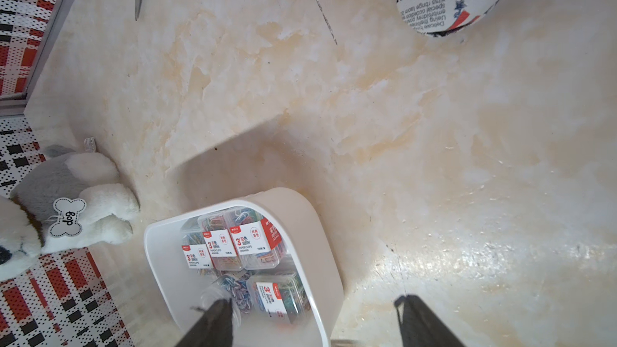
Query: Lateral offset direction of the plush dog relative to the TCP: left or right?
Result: Left
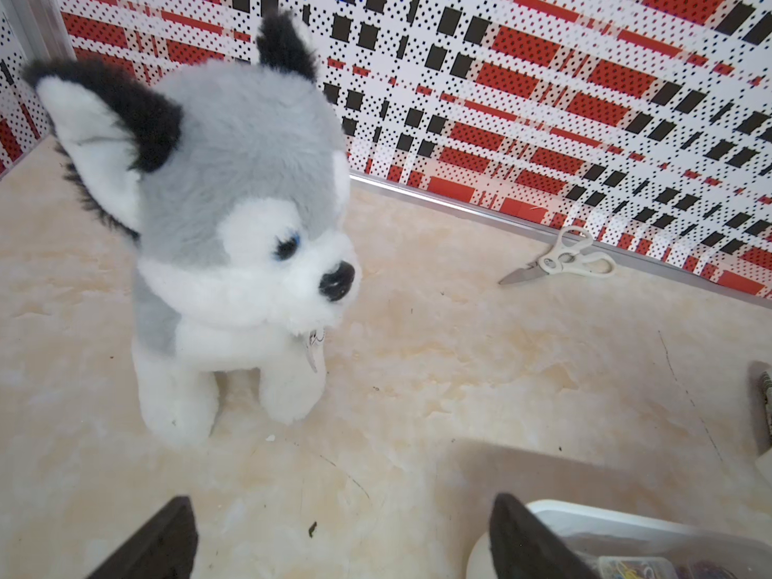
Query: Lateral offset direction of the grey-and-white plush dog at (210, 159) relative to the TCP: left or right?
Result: Left
